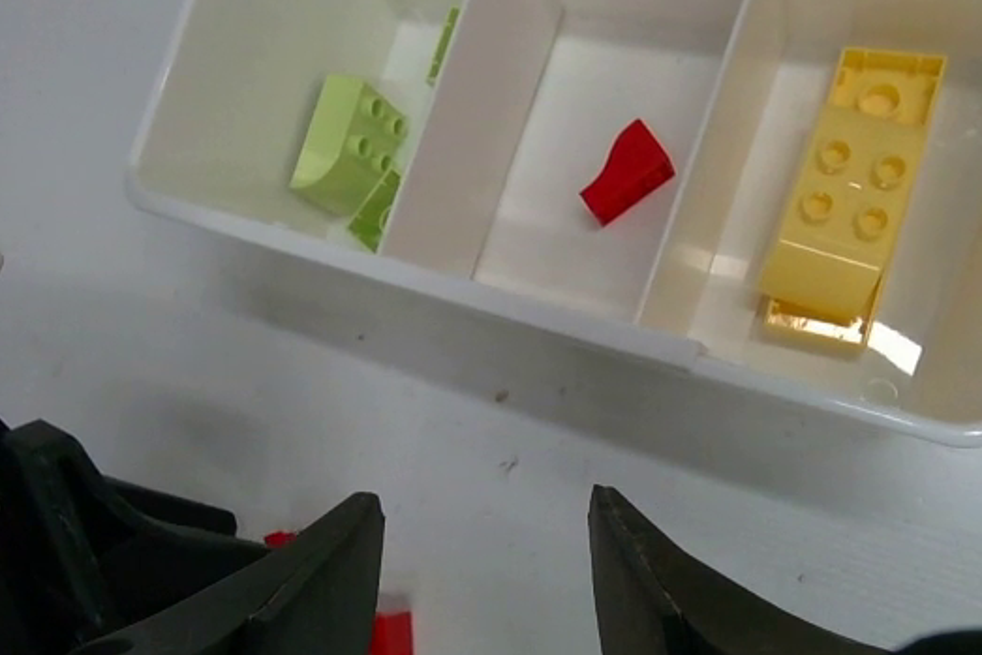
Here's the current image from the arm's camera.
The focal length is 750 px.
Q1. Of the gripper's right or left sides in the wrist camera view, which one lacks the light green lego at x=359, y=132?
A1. right

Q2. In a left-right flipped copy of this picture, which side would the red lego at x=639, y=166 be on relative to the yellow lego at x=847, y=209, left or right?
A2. right

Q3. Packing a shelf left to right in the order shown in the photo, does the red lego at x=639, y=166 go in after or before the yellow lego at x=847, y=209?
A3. before

